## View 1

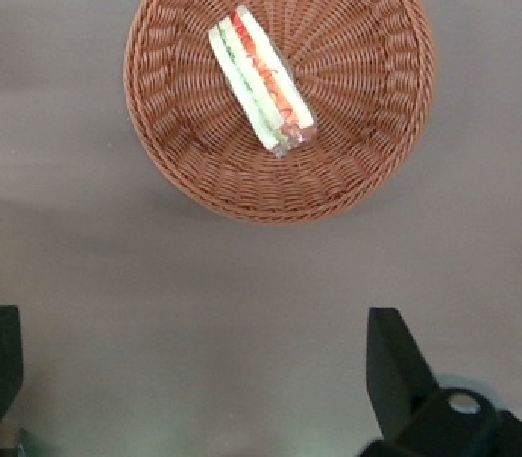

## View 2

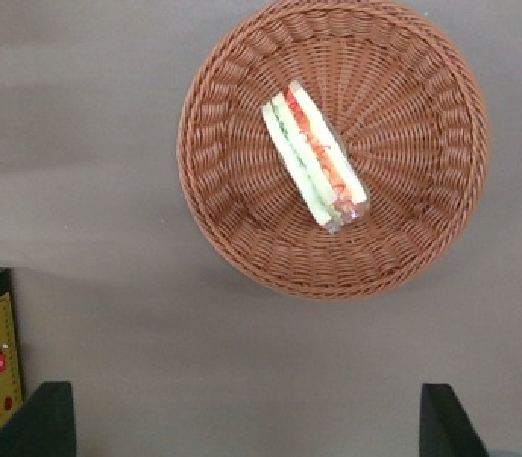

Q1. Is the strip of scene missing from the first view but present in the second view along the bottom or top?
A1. top

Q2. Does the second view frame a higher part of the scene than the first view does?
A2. yes

